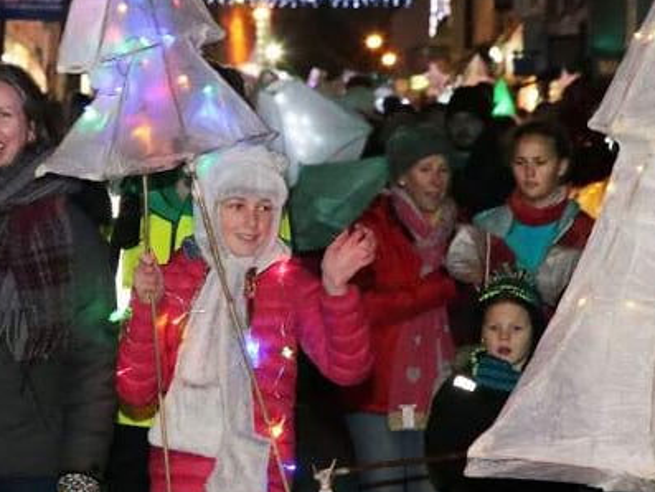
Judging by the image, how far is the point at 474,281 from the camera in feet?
37.3

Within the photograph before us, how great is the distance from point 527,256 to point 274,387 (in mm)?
3347

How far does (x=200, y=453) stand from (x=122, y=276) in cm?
166

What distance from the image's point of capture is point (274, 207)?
8.65 metres

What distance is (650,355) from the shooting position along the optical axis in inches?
317

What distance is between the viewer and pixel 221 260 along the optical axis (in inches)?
336

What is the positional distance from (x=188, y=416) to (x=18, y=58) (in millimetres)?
42936

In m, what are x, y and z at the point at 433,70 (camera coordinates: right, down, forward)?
(2.03, -3.38, 53.72)

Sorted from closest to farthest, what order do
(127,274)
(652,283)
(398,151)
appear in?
(652,283)
(127,274)
(398,151)

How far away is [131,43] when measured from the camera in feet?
31.6

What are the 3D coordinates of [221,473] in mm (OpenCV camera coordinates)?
(-310, 665, 8185)

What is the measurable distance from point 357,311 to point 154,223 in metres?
2.00

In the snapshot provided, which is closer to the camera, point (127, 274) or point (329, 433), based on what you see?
point (127, 274)

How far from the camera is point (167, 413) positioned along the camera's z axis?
27.5ft

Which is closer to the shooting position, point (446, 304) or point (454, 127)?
point (446, 304)

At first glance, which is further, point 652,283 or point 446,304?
point 446,304

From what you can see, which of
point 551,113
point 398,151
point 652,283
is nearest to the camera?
point 652,283

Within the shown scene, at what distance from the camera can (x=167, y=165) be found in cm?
921

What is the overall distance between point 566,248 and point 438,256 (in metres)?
0.57

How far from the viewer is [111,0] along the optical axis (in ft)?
32.1

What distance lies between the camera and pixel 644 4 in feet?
167

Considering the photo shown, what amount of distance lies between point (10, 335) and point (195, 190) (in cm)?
80

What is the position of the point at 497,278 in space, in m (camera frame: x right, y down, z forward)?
(0.63, 0.12, 10.41)
